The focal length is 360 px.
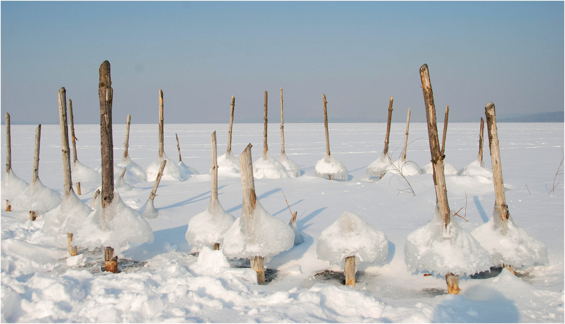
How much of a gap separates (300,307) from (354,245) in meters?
0.96

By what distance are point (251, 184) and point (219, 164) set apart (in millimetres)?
7196

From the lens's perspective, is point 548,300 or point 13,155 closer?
point 548,300

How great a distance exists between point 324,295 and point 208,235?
180 cm

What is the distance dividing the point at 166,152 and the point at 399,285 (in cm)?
2036

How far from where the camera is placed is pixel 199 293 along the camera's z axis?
3.51 m

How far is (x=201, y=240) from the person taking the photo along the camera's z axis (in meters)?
4.54

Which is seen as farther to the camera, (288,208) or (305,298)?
(288,208)

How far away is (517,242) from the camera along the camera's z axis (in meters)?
3.67

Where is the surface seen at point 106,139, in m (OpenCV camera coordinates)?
(-2.07, -0.26, 4.27)

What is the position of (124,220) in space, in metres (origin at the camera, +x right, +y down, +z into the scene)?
(-1.83, 0.67, 4.19)

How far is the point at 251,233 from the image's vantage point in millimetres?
4008

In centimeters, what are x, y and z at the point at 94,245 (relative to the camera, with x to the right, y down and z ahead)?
(-208, 93, 403)

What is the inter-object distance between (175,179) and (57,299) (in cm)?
732

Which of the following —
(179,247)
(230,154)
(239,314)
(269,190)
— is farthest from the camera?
(230,154)

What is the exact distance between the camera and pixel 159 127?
1045cm

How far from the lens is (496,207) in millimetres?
3838

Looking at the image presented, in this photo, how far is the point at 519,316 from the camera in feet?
9.78

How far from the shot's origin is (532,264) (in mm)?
3588

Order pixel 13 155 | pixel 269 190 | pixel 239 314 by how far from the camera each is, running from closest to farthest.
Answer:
pixel 239 314, pixel 269 190, pixel 13 155

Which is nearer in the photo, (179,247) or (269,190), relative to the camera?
(179,247)

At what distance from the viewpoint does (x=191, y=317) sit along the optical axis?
308 cm

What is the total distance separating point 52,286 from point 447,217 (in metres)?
3.80
